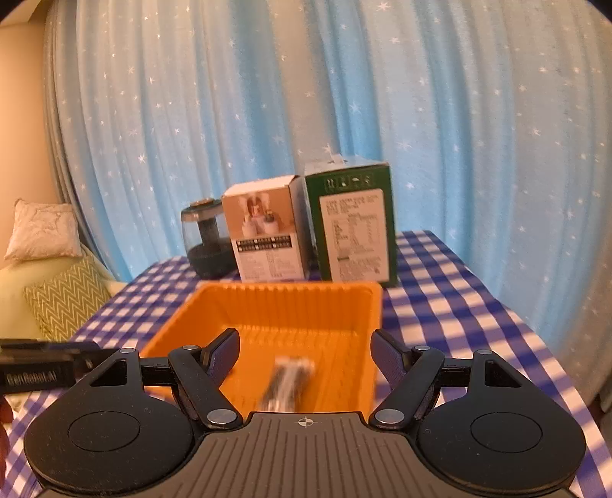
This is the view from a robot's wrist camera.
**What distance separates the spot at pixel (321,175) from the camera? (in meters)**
~0.394 meters.

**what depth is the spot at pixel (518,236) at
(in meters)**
~0.617 meters.

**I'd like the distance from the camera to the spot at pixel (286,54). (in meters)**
~0.541 meters.

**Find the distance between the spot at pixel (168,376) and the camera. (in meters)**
~0.079 meters.

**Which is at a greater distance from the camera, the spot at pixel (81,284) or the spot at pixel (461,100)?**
The spot at pixel (81,284).

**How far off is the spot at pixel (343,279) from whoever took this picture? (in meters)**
~0.459 meters.

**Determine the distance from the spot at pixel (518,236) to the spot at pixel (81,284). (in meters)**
~1.635 meters.

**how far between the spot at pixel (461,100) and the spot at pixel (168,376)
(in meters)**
~0.791 meters.

